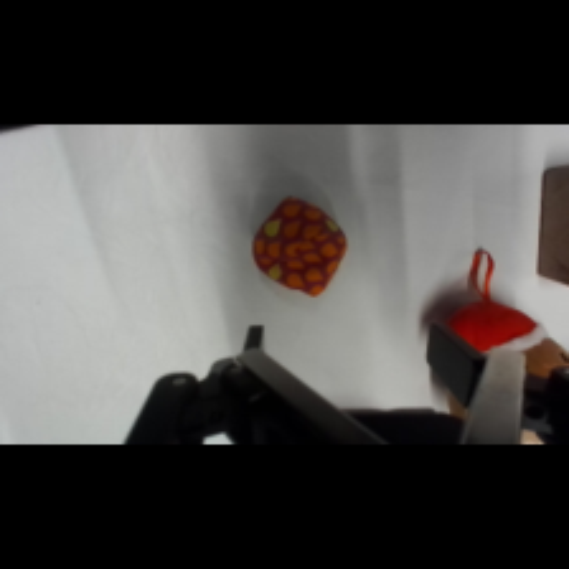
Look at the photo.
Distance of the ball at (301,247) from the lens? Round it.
About 20cm.
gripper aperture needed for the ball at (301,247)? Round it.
About 6cm.
